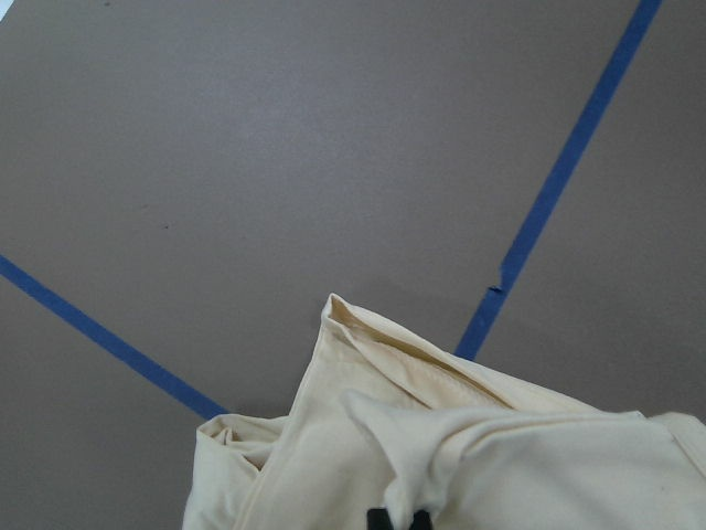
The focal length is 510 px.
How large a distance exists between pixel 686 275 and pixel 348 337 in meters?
0.163

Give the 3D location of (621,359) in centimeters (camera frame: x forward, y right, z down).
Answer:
(23.6, 12.4, 4.4)

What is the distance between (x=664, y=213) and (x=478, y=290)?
0.096 metres

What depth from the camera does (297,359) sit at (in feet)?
0.876

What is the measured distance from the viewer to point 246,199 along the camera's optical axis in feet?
0.978

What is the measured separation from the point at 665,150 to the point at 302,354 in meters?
0.209

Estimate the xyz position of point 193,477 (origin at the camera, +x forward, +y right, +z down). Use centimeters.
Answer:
(25.0, -7.9, 10.5)

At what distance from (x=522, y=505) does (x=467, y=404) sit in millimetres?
47

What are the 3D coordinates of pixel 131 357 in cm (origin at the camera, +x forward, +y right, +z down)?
(29.4, -12.8, 5.4)

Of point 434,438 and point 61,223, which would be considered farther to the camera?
point 61,223

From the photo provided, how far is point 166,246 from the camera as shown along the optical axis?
30.4 centimetres

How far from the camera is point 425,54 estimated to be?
0.291 m

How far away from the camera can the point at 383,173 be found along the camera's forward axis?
0.280 metres

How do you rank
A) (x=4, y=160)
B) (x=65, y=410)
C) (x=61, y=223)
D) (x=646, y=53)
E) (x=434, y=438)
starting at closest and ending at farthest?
(x=434, y=438), (x=646, y=53), (x=65, y=410), (x=61, y=223), (x=4, y=160)

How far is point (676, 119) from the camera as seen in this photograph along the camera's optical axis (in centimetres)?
25.5

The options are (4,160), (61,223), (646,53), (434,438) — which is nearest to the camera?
(434,438)

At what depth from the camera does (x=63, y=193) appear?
0.330 m

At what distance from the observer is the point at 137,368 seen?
0.956 feet

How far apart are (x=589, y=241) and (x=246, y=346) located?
0.184 metres

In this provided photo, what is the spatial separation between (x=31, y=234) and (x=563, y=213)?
1.055 ft

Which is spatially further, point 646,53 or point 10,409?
point 10,409

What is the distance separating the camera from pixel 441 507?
0.608 ft

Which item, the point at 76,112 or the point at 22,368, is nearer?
the point at 22,368
